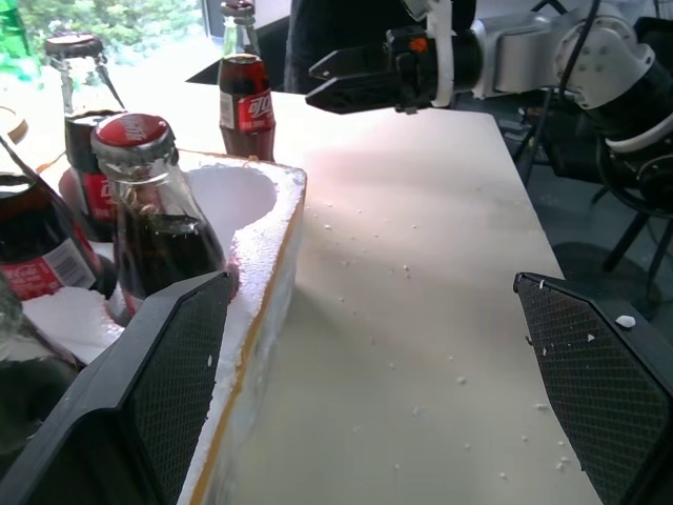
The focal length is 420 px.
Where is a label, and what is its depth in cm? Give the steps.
Pixel: (97, 184)
Opposite edges: (94, 175), (103, 221)
Apparent span = √((103 − 94)² + (221 − 175)²) = 47 px
Actual span ≈ 2.8 cm
Distance = focal length × actual span ÷ apparent span = 420 × 2.8 ÷ 47 = 25.0 cm
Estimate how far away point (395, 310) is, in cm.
32.3
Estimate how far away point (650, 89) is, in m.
0.30
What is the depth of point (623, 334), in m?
0.07
